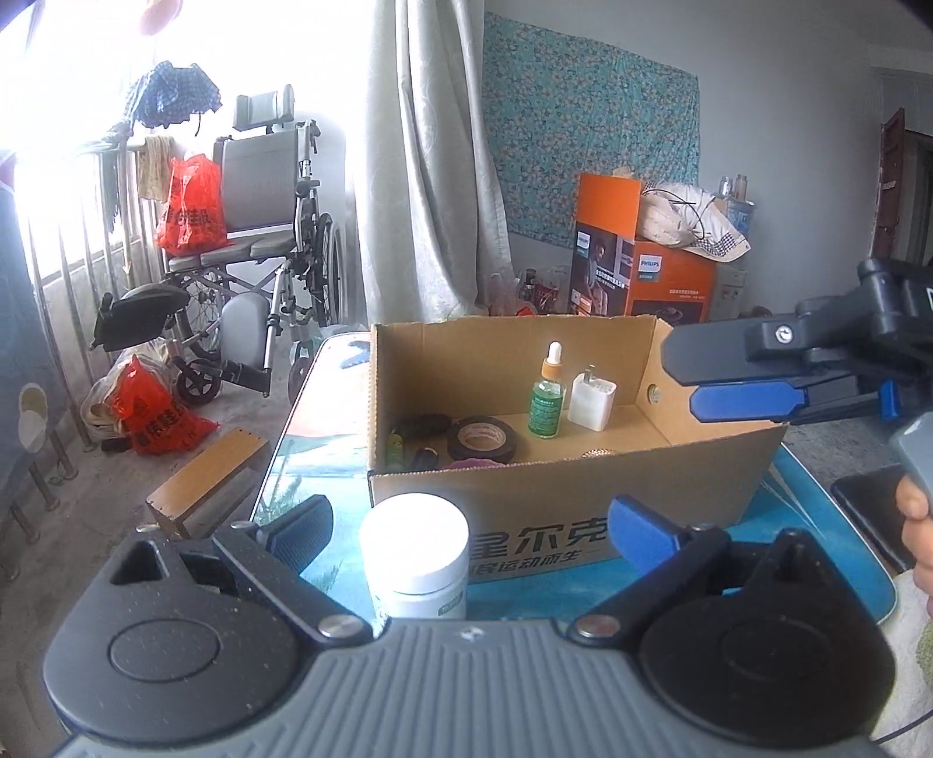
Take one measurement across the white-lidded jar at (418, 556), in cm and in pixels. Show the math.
Physical size: about 5.0 cm
Edge pixels: (362, 556), (469, 556)
Size in the image = 469 - 362 = 107 px
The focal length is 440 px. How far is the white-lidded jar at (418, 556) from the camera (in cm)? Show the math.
Depth = focal length * physical size / size in the image = 440 * 5.0 / 107 = 20.6 cm
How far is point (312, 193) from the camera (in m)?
1.511
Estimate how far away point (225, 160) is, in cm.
139.1
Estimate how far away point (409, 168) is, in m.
1.169
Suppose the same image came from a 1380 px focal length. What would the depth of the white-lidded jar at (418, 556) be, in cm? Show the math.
Depth = focal length * physical size / size in the image = 1380 * 5.0 / 107 = 64.5 cm
